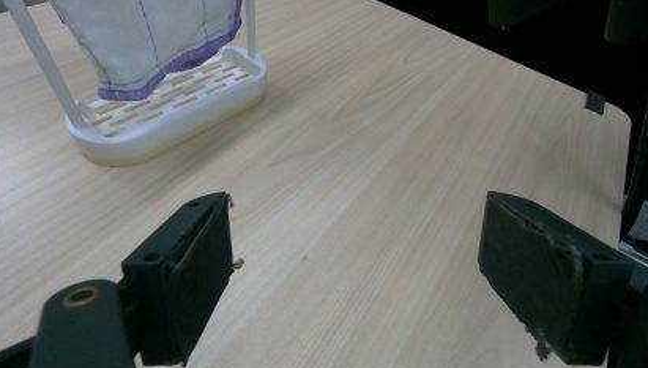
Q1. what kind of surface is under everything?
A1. a light wood-grain tabletop

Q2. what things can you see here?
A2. a white rack with a purple-edged cloth hanging on it, and two dark gripper fingers.

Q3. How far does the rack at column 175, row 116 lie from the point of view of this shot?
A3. Estimated at 25.7 cm.

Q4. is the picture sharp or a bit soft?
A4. a bit soft and grainy

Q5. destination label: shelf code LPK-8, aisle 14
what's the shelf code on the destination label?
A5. LPK-8

